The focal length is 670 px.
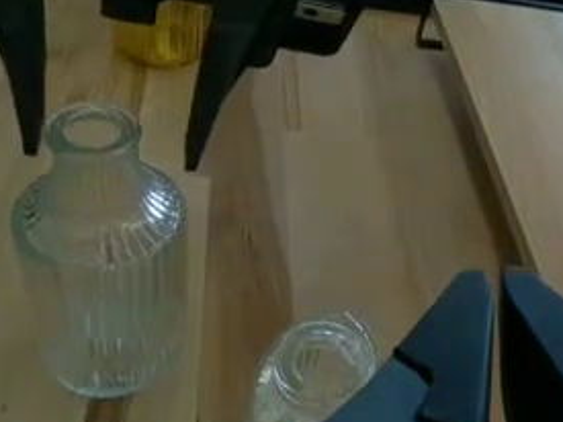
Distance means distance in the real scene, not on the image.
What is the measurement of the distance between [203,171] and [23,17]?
0.18 m

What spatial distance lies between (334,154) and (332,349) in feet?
0.69

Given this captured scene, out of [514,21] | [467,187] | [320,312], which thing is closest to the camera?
[320,312]

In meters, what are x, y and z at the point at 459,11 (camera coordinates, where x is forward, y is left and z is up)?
(0.503, -0.139, 0.158)

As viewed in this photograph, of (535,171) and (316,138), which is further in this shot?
(316,138)

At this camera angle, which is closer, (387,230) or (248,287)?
(248,287)

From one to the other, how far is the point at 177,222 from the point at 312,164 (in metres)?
0.17

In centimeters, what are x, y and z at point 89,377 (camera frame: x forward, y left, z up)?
(29.9, 7.6, -6.8)

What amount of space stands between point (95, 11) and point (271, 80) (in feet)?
0.46

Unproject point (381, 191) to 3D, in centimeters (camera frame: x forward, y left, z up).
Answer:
(41.5, -6.3, 1.2)

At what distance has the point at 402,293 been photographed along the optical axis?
1.184ft

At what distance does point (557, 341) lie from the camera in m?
0.07

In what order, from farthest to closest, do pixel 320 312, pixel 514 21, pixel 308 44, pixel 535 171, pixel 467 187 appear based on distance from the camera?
pixel 514 21, pixel 467 187, pixel 535 171, pixel 320 312, pixel 308 44

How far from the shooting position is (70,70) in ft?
1.51

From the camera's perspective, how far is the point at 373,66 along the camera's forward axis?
1.671 feet

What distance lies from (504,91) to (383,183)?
108 millimetres

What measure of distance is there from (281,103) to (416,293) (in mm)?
174

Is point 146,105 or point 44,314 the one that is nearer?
point 44,314

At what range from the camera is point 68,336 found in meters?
0.28

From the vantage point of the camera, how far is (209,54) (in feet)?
0.83

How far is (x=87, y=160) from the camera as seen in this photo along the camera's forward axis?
0.23 meters

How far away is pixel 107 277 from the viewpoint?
0.829 feet

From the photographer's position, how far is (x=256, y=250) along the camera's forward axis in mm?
373
